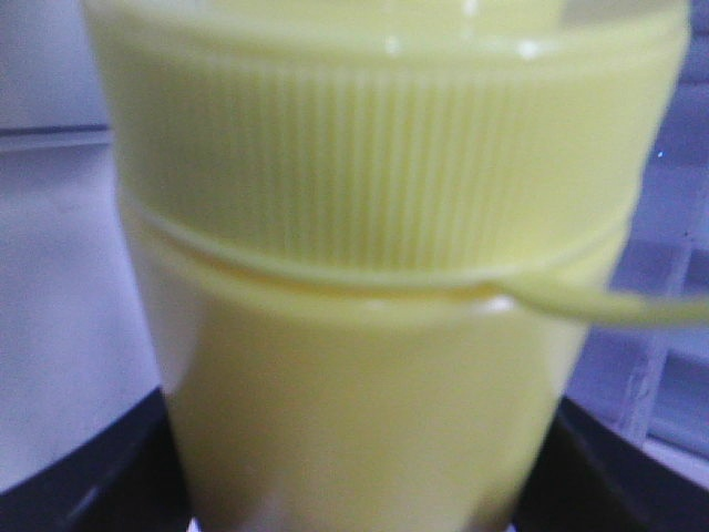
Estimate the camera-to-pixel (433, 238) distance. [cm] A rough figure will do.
5cm

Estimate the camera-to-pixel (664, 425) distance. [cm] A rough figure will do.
85cm

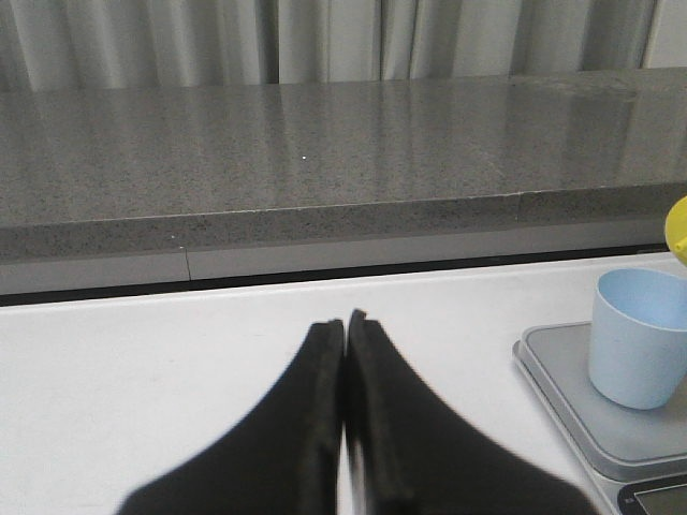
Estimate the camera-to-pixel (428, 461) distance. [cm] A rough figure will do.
7cm

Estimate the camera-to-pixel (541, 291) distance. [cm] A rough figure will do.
59cm

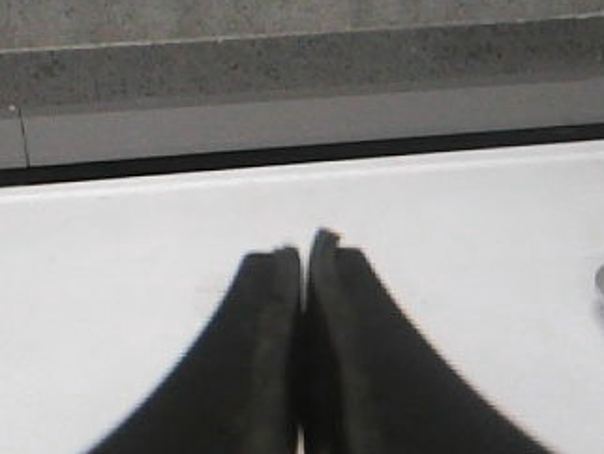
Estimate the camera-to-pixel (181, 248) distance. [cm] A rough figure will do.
54cm

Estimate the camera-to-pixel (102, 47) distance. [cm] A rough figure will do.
55cm

